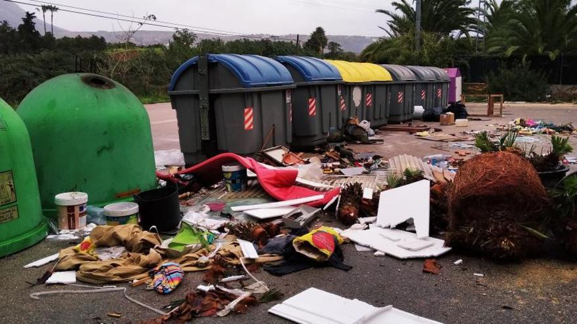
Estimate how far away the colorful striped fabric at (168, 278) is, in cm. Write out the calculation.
Endpoints: (152, 277), (183, 277)
True span: about 23.2 cm
Span in pixels = 183 - 152 = 31 px
Focal length: about 490 px
Distance from the camera = focal length * true span / span in pixels = 490 * 23.2 / 31 = 366.7 cm
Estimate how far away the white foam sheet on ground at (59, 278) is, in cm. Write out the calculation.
Endpoints: (45, 281), (76, 279)
True span: about 23.7 cm
Span in pixels = sqrt((76 - 45)^2 + (281 - 279)^2) = 31 px
Distance from the camera = focal length * true span / span in pixels = 490 * 23.7 / 31 = 374.6 cm
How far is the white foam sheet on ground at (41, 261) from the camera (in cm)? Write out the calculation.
Endpoints: (23, 268), (59, 255)
True span: about 31.9 cm
Span in pixels = sqrt((59 - 23)^2 + (268 - 255)^2) = 38 px
Distance from the camera = focal length * true span / span in pixels = 490 * 31.9 / 38 = 411.3 cm
